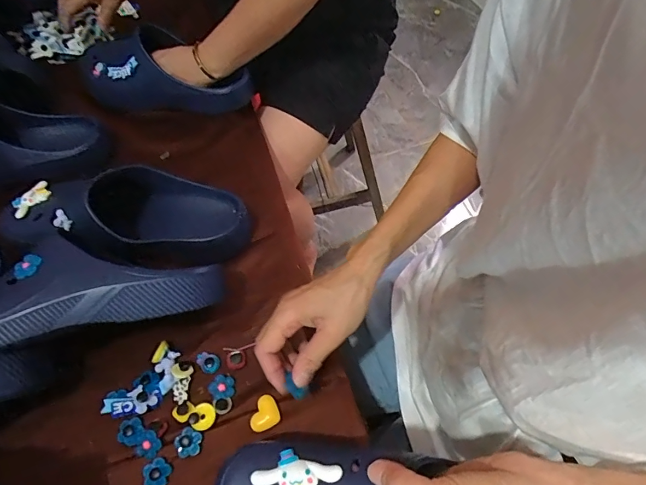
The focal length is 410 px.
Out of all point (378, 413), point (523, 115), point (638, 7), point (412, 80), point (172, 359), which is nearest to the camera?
point (638, 7)

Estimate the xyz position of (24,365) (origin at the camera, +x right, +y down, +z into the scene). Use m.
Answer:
(-0.278, 0.115, 0.384)

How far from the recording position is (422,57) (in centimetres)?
179.0

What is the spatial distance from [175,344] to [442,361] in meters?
0.290

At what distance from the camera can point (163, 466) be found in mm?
382

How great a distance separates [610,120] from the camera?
7.75 inches

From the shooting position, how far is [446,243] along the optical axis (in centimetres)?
57.8

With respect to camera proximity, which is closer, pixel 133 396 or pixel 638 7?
pixel 638 7

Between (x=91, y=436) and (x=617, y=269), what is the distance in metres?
0.467

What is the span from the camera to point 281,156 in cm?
69.5

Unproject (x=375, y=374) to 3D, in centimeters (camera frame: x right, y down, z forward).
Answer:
(6.7, 16.8, 52.7)

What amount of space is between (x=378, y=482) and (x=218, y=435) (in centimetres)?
18.6

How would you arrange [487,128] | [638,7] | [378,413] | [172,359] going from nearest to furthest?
1. [638,7]
2. [487,128]
3. [172,359]
4. [378,413]

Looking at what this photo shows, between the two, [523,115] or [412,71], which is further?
[412,71]

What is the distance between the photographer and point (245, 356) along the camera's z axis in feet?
1.428

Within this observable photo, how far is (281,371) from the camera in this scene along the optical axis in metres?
0.365

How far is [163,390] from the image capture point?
420 mm

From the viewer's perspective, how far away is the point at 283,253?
51.1 centimetres

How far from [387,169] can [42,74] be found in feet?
3.423

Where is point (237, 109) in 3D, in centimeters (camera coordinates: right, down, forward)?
(-13.9, -21.6, 67.1)

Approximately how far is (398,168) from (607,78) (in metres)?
1.299

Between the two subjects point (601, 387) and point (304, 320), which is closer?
point (601, 387)

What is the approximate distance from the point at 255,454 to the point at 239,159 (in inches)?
17.00
